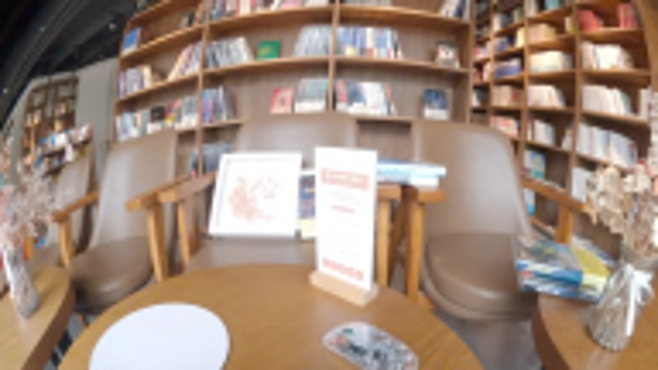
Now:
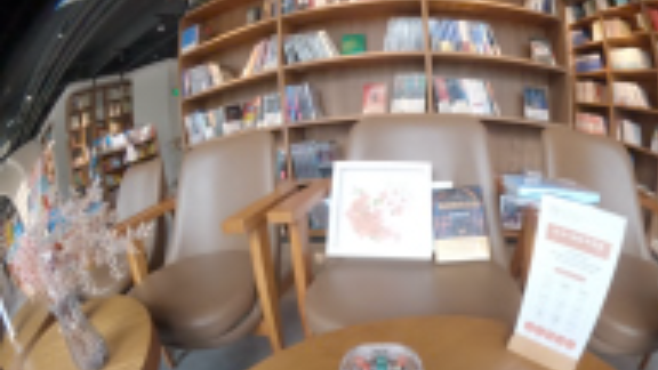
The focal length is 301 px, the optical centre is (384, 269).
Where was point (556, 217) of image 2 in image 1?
[329, 162]
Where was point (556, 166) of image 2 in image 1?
[423, 152]
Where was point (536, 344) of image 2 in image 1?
[332, 278]
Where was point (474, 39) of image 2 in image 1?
[378, 44]
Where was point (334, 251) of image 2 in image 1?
[215, 230]
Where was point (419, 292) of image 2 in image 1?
[275, 260]
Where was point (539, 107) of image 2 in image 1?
[438, 108]
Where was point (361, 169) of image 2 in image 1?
[243, 160]
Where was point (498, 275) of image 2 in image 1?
hidden
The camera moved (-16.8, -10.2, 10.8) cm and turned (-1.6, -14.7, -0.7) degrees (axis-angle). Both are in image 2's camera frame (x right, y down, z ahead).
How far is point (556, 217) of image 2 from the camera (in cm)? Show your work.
In image 1: (329, 162)
Lens distortion: too large to triangulate
Depth ≈ 29.3 cm
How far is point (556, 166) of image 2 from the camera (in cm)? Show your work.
In image 1: (423, 152)
Lens distortion: too large to triangulate
Depth ≈ 81.4 cm
